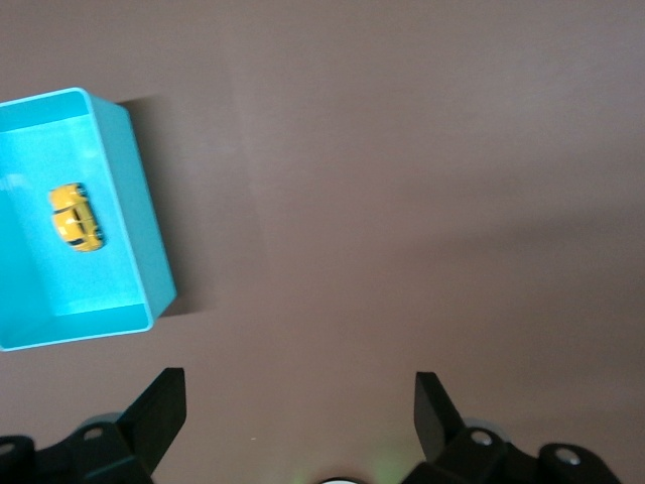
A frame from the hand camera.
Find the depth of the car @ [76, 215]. About 57.6 centimeters
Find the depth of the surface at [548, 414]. About 63.3 centimeters
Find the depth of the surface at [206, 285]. About 61.9 centimeters
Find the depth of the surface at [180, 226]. About 60.0 centimeters
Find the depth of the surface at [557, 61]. About 51.7 centimeters
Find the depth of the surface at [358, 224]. About 58.3 centimeters
